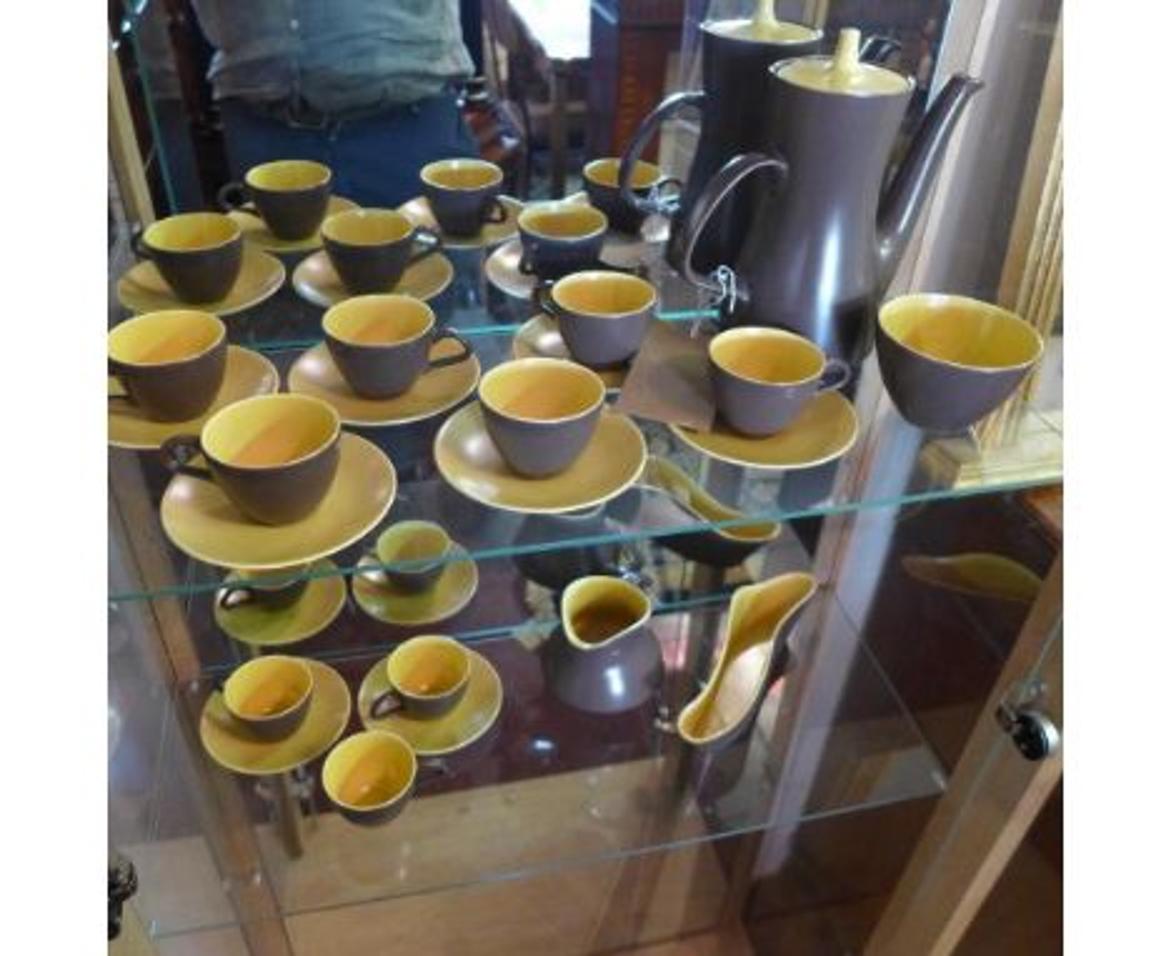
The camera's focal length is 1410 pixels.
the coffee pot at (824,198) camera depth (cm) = 83
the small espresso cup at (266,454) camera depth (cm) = 81
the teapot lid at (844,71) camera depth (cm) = 80
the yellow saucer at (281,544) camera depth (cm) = 77
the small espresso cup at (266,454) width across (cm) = 10
